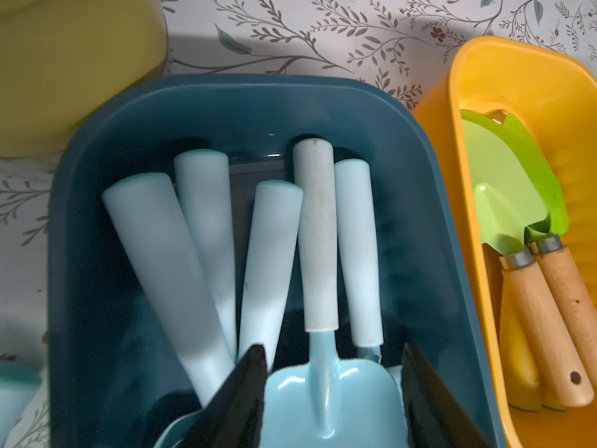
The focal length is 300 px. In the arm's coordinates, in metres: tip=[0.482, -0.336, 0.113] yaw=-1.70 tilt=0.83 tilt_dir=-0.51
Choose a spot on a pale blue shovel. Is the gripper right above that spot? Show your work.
Pale blue shovel: pixel (330, 389)
Going straight down, the gripper lands at: (286, 331)
Gap right in the image: about 0.018 m
Gap up in the image: about -0.023 m
Image right, in the arm's axes = (cos(yaw), sin(yaw)) = (cos(-1.70), sin(-1.70)) = (-0.129, -0.992)
Image up, in the arm's axes = (-sin(yaw), cos(yaw)) = (0.992, -0.129)
Move = gap right * image right + gap up * image up = 0.018 * (-0.129, -0.992) + (-0.023) * (0.992, -0.129) = (-0.025, -0.015) m
New position = tip + move = (0.482, -0.336) + (-0.025, -0.015) = (0.457, -0.351) m
Length of the move = sqrt((-0.025)^2 + (-0.015)^2) = 0.029 m
Lined up (within 0.02 m)? 0.029 >= 0.02, so no
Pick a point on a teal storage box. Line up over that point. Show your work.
Teal storage box: pixel (228, 87)
Going straight down, the gripper lands at: (286, 331)
Gap right in the image: about -0.038 m
Gap up in the image: about 0.097 m
Image right, in the arm's axes = (cos(yaw), sin(yaw)) = (cos(-1.70), sin(-1.70)) = (-0.129, -0.992)
Image up, in the arm's axes = (-sin(yaw), cos(yaw)) = (0.992, -0.129)
Move = gap right * image right + gap up * image up = -0.038 * (-0.129, -0.992) + 0.097 * (0.992, -0.129) = (0.101, 0.025) m
New position = tip + move = (0.482, -0.336) + (0.101, 0.025) = (0.583, -0.311) m
Length of the move = sqrt(0.101^2 + 0.025^2) = 0.104 m
Lined up already (within 0.02 m)? 0.104 >= 0.02, so no
